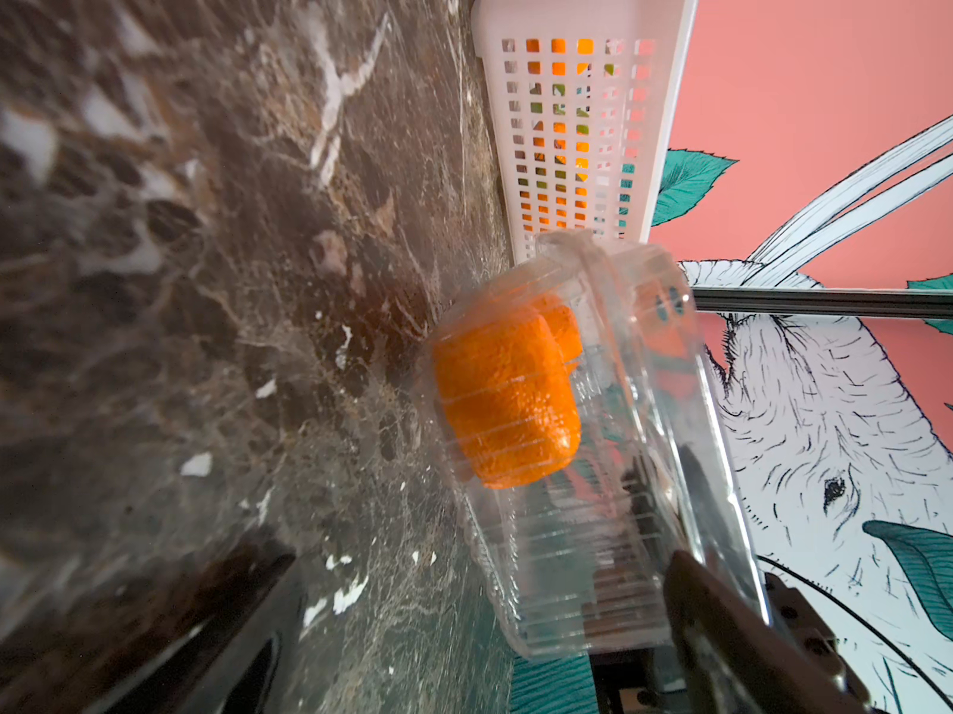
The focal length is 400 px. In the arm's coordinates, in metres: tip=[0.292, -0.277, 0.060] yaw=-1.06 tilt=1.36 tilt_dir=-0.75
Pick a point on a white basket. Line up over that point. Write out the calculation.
White basket: pixel (583, 63)
Where the gripper would land: (301, 543)
Gap right in the picture ≈ 0.149 m
Gap up in the picture ≈ 0.166 m
Picture right, in the arm's axes = (cos(yaw), sin(yaw)) = (cos(-1.06), sin(-1.06)) = (0.489, -0.872)
Picture up, in the arm's axes = (-sin(yaw), cos(yaw)) = (0.872, 0.489)
Move = gap right * picture right + gap up * picture up = 0.149 * (0.489, -0.872) + 0.166 * (0.872, 0.489) = (0.218, -0.049) m
Goal = tip + move = (0.292, -0.277) + (0.218, -0.049) = (0.510, -0.326) m
Length of the move = sqrt(0.218^2 + (-0.049)^2) = 0.223 m
Already lined up (within 0.02 m)? 0.223 >= 0.02, so no
